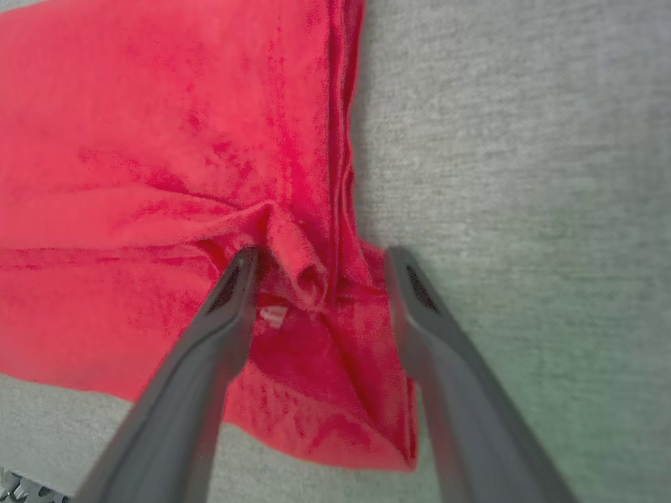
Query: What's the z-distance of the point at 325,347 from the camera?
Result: The camera is 108 millimeters from the point at 325,347.
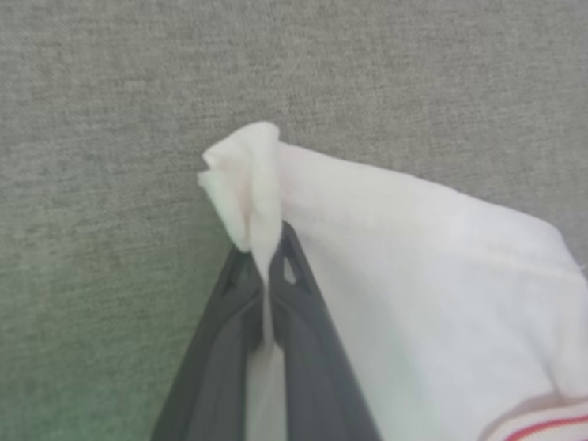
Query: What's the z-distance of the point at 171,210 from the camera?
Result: The camera is 98 millimeters from the point at 171,210.
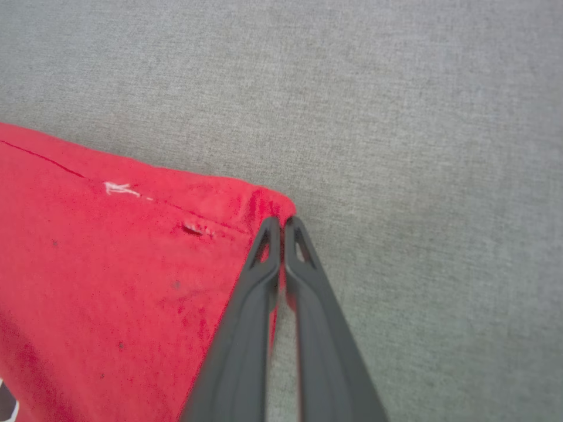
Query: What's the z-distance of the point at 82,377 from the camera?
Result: The camera is 146 millimeters from the point at 82,377.
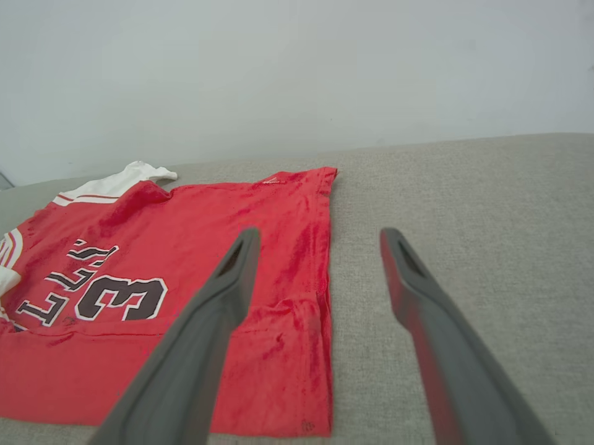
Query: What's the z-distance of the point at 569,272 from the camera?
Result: The camera is 201 millimeters from the point at 569,272.
